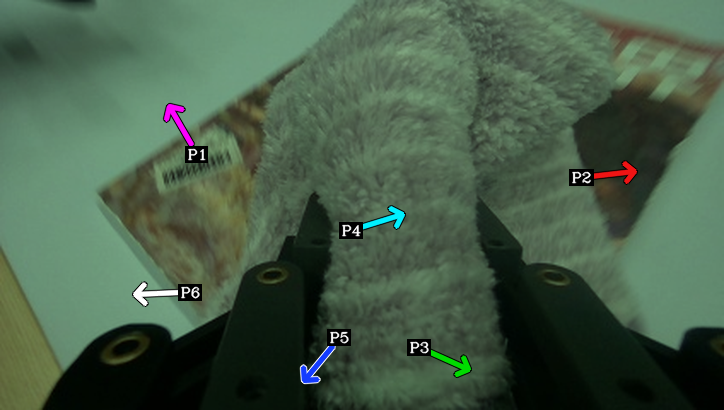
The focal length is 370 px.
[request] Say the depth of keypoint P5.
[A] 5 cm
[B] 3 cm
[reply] [A] 5 cm
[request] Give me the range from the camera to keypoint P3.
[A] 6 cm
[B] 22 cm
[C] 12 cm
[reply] [A] 6 cm
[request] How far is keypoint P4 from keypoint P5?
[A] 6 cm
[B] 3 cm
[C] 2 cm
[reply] [B] 3 cm
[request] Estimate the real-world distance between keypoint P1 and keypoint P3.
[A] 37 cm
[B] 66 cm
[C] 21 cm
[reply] [C] 21 cm
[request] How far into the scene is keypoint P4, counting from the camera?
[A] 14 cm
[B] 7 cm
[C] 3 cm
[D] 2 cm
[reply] [B] 7 cm
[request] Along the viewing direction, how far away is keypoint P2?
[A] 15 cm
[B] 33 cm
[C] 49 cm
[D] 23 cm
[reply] [A] 15 cm
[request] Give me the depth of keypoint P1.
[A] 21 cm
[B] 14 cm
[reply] [A] 21 cm
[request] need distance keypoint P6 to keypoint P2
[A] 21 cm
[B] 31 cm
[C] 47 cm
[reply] [A] 21 cm
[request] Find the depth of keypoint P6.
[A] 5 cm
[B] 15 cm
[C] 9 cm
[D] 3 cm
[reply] [B] 15 cm
